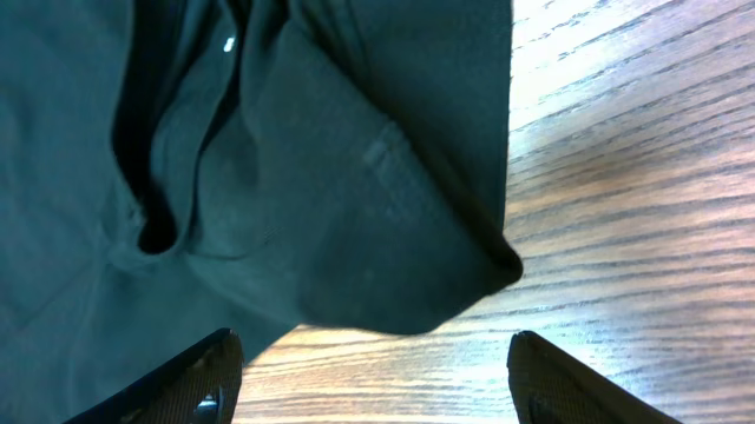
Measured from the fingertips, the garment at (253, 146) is 3.2 inches away.
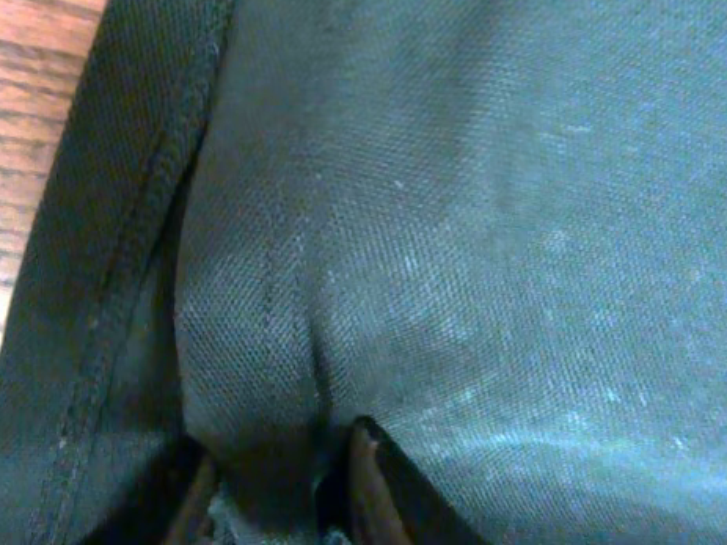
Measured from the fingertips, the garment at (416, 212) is 1.9 inches away.
